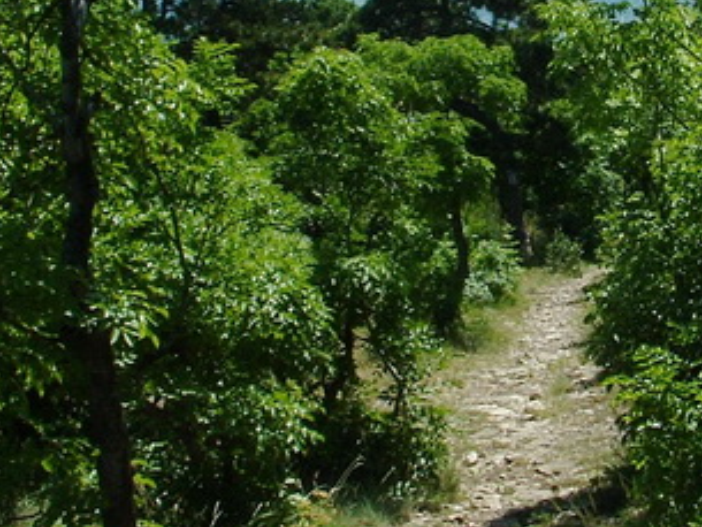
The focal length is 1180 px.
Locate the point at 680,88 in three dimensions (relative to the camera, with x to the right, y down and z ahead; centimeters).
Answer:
(366, -194, 1275)

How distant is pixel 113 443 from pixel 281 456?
3.77 m

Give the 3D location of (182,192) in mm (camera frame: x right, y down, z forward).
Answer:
(-1307, -581, 9664)

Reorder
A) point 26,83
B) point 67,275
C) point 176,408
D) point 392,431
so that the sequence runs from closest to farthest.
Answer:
1. point 67,275
2. point 26,83
3. point 176,408
4. point 392,431

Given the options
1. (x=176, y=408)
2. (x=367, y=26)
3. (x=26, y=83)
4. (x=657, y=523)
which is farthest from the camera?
(x=367, y=26)

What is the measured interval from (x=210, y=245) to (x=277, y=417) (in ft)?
5.80

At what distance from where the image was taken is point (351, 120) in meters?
14.9

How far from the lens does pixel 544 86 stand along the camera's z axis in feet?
129

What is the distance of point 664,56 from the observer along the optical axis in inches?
501

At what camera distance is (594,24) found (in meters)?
14.2

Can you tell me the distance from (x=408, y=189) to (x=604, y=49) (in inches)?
126

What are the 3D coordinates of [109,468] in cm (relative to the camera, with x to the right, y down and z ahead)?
(-143, 122, 763)

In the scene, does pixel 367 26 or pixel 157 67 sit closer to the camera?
pixel 157 67

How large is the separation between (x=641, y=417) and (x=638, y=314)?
4.28 metres

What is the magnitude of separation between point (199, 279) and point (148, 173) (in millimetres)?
1102

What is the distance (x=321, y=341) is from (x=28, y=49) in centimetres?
668

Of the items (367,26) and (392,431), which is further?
(367,26)

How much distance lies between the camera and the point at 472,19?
43.4 meters

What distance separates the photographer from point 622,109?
14.0 meters

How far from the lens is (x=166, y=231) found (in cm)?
944

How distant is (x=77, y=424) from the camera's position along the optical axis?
10701mm

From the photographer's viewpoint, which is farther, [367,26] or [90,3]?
[367,26]

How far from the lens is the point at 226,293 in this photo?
9.54 m
